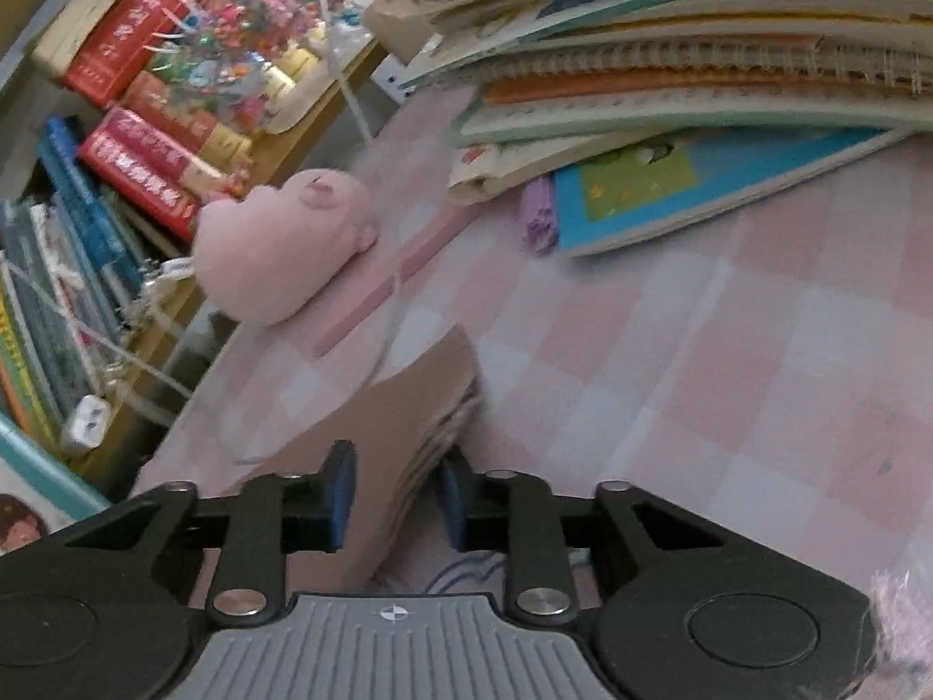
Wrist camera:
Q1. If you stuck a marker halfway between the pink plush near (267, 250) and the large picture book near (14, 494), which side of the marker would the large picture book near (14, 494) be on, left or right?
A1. Left.

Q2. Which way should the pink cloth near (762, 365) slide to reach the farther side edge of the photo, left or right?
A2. Left.

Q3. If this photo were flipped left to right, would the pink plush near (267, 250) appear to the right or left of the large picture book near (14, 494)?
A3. Left.

